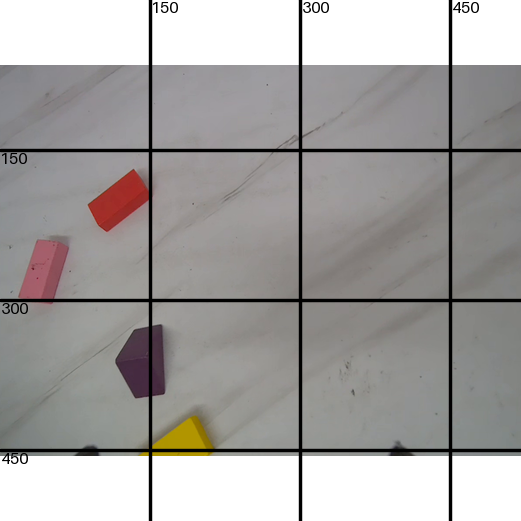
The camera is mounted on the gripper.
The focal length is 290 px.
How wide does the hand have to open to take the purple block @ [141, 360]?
About 38 mm
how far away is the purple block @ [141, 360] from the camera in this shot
About 236 mm
